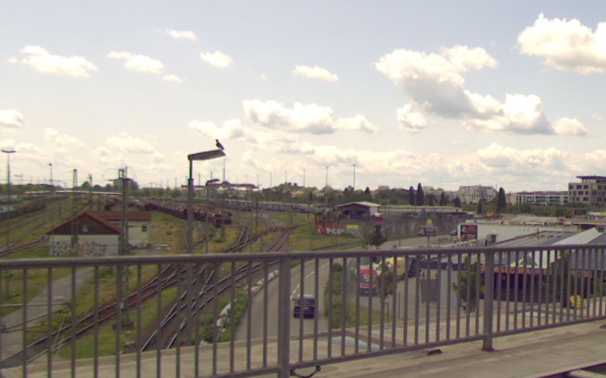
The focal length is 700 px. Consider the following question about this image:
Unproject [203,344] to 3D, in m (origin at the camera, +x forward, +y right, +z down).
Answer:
(44.94, -6.13, 9.49)

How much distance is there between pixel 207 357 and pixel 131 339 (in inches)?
507

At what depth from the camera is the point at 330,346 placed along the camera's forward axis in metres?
45.4

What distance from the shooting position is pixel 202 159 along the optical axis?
16.1 m

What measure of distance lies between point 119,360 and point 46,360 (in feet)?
13.2

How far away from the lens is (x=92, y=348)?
1790 inches

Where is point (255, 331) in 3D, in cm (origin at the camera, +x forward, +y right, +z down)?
(4972, -320, 974)

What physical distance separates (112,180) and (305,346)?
17872 millimetres

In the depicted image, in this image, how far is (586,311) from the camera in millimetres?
8957

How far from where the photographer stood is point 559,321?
7264 millimetres

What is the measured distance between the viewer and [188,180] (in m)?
16.0

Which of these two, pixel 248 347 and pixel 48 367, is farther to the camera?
pixel 248 347

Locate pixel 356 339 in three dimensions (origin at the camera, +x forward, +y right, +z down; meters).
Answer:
(42.89, 3.40, 8.98)

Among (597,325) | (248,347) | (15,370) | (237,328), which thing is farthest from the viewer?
(237,328)

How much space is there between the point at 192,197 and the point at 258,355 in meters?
27.9

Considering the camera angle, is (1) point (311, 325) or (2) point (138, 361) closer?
(2) point (138, 361)

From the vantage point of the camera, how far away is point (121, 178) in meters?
51.6

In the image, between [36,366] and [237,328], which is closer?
[36,366]

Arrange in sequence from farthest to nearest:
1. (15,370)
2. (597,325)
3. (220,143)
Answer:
(15,370)
(220,143)
(597,325)

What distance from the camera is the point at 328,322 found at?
52.8m

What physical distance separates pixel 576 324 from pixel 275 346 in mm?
38203

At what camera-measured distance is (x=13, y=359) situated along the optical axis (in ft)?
142

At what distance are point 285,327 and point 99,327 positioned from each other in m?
13.8
